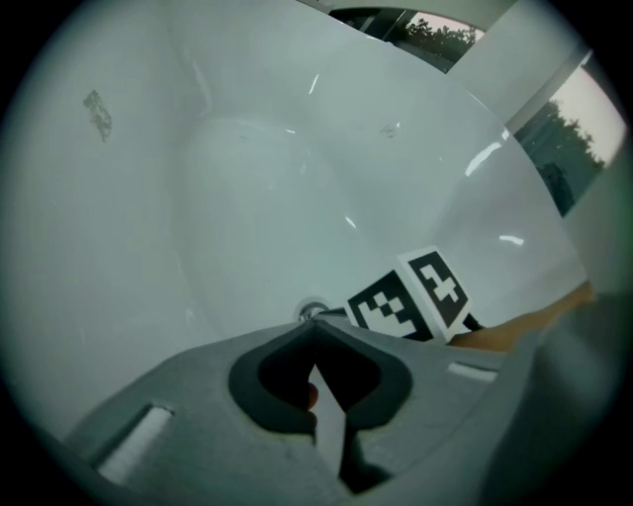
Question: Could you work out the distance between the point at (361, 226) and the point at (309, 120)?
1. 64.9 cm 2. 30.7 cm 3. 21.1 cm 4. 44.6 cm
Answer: 4.

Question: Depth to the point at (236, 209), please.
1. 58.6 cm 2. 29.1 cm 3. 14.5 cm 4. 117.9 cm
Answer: 2.

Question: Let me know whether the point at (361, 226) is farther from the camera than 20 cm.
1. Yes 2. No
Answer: 1.

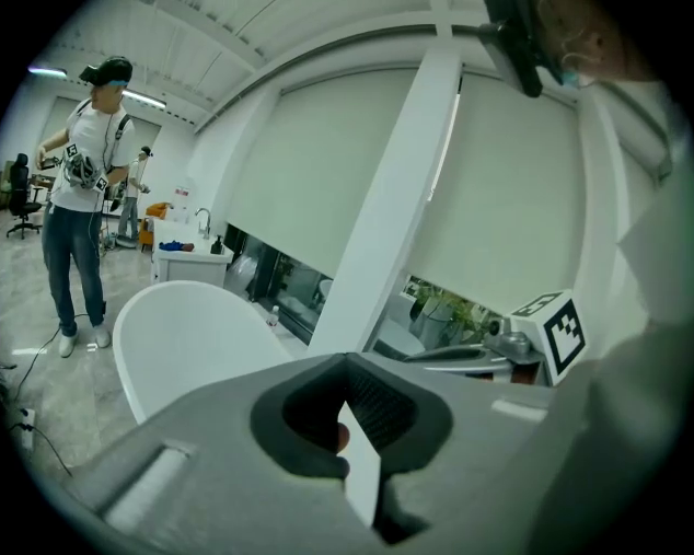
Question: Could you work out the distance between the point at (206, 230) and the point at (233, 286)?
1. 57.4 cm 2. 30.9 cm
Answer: 1.

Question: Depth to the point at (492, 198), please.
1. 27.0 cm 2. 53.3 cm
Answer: 2.

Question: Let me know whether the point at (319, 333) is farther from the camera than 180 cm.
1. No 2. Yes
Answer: 1.

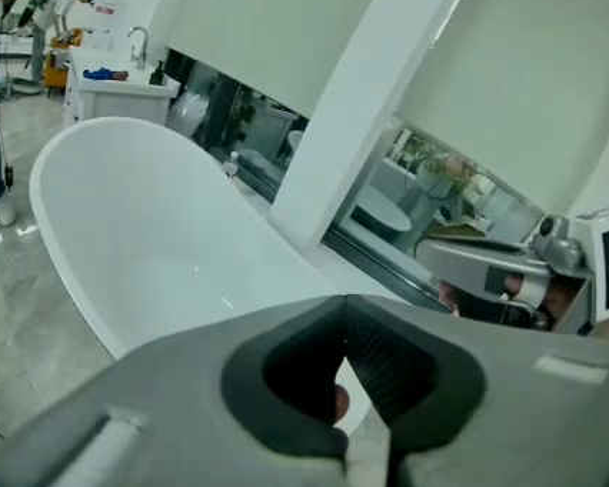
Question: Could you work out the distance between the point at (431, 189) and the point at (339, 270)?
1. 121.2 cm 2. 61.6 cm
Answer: 2.

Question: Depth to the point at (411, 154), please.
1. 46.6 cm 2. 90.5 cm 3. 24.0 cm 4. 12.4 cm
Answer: 2.

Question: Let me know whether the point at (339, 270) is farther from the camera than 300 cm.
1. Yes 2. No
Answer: 2.

